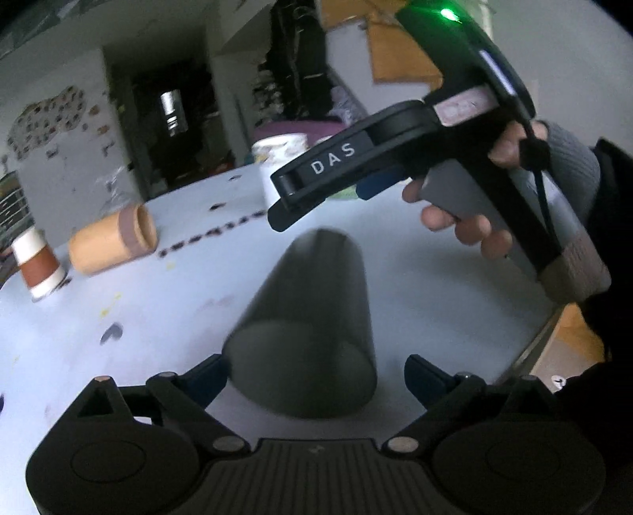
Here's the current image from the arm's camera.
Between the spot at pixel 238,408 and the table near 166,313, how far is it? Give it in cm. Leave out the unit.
12.9

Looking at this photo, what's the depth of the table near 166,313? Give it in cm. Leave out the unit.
24.0

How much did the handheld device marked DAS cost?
Can't tell from the photo.

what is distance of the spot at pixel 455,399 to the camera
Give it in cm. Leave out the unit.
7.9

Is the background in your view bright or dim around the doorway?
The area around the doorway is dim.

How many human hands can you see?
One hand.

